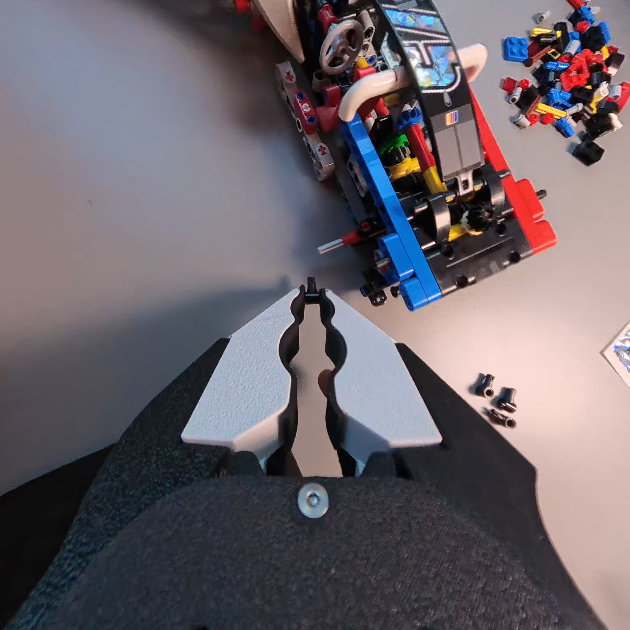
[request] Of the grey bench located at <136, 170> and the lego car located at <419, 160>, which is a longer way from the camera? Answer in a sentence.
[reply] The grey bench, it's more distant.
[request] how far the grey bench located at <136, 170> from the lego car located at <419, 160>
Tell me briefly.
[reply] Close to 16.3cm.
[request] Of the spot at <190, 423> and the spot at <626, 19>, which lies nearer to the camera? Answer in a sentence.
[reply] The spot at <190, 423> is closer.
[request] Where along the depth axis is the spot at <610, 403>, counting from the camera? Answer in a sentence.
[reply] I'd estimate 19.0cm.
